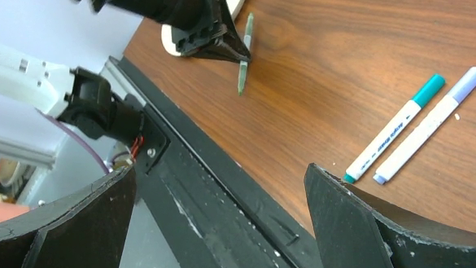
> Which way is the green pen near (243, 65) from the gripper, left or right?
right
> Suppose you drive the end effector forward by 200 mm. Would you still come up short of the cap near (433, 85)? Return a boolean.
false
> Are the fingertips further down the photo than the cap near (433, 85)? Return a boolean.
true
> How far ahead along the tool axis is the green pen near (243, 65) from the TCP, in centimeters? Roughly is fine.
28 cm
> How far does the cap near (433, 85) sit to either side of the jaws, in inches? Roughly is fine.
7 in to the right
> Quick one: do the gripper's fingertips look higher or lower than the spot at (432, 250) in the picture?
higher
